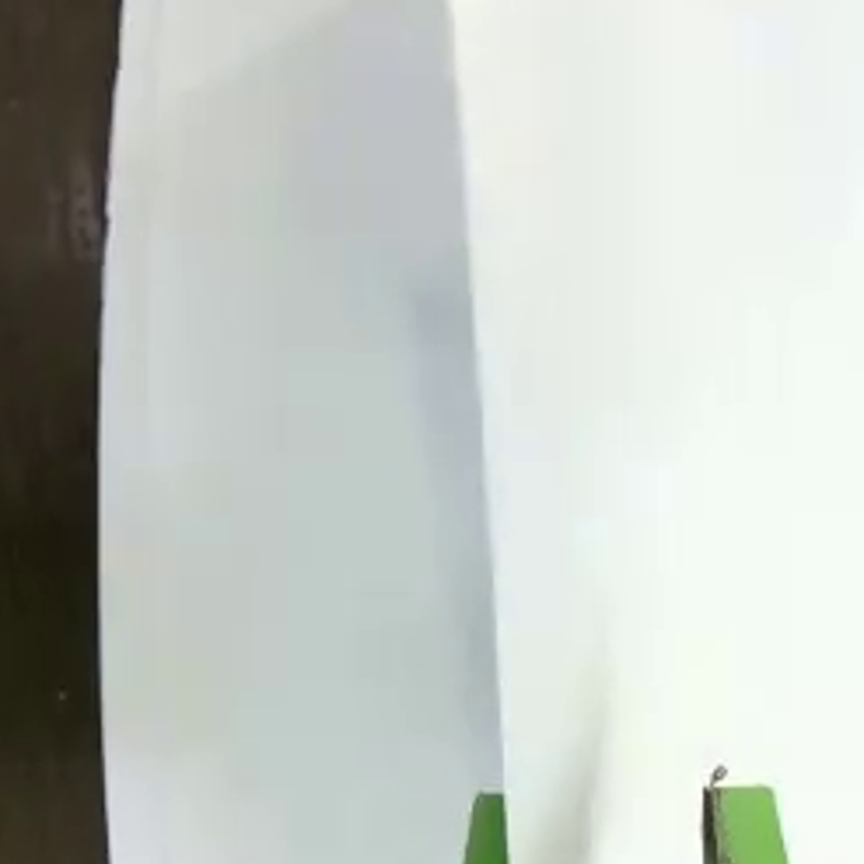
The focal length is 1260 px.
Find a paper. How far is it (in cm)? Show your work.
Pixel: (299, 687)
Edge pixels: (107, 341), (471, 328)
Span in the image = sqrt((471 - 107)**2 + (341 - 328)**2) = 364 px
True span ~ 5.5 cm
Depth = focal length * true span / span in the image = 1260 * 5.5 / 364 = 19.0 cm
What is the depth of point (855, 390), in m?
0.23
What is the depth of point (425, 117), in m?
0.18
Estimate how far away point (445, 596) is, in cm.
20.5
